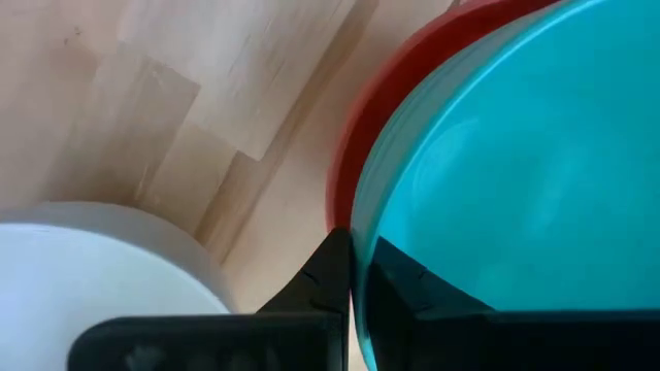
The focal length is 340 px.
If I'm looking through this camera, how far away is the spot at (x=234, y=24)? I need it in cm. 16.1 centimeters
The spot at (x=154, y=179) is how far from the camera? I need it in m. 0.178 meters
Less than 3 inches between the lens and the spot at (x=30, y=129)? No
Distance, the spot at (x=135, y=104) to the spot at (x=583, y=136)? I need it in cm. 20.1 centimeters
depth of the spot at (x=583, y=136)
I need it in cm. 13.5 centimeters
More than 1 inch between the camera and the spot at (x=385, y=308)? Yes
